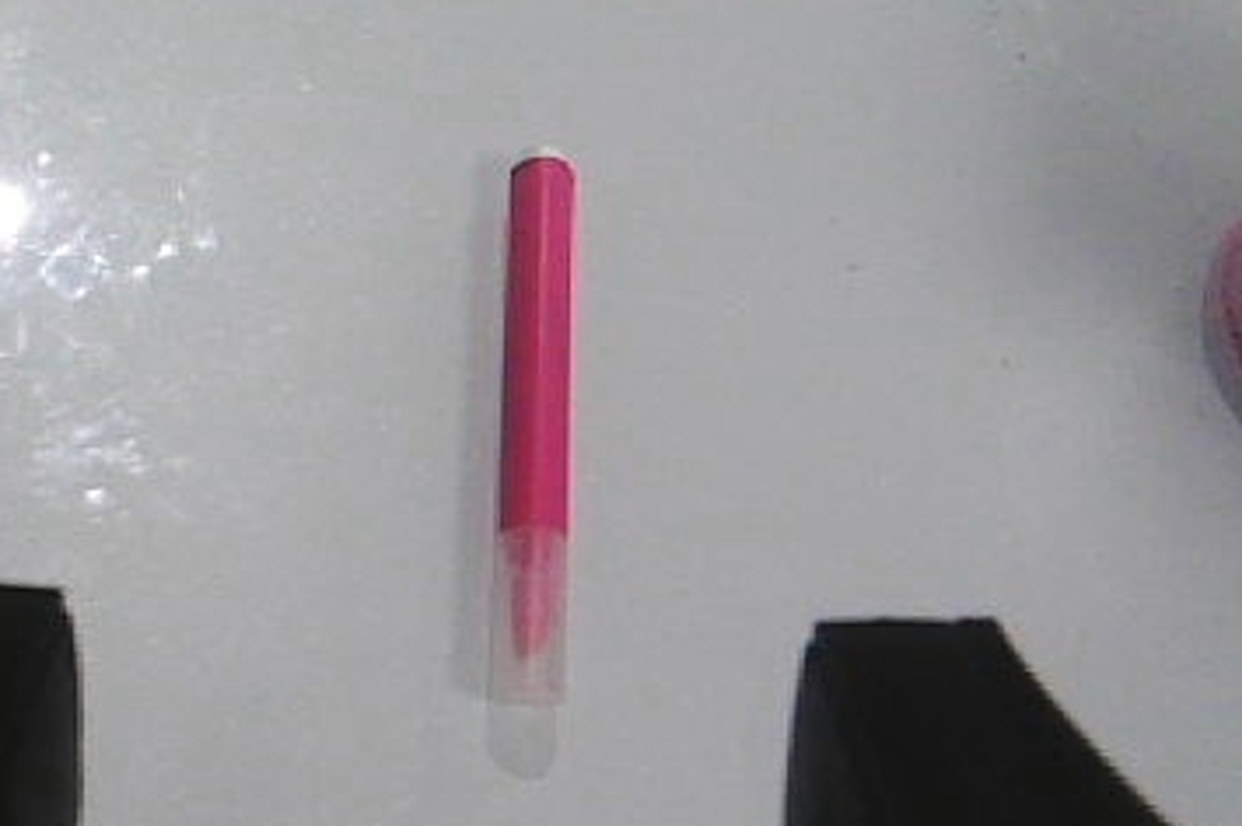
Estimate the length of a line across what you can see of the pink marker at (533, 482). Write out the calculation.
True size ≈ 12.6 cm
Endpoints: (526, 702), (545, 153)
Size in the image = sqrt((545 - 526)^2 + (702 - 153)^2) = 549 px
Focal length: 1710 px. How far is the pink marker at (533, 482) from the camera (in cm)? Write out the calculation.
Distance = focal length * true size / size in the image = 1710 * 12.6 / 549 = 39.2 cm
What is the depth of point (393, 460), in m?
0.376
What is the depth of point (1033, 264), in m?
0.439
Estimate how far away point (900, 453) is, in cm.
40.5
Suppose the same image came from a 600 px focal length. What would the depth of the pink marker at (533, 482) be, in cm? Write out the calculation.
Distance = focal length * true size / size in the image = 600 * 12.6 / 549 = 13.8 cm
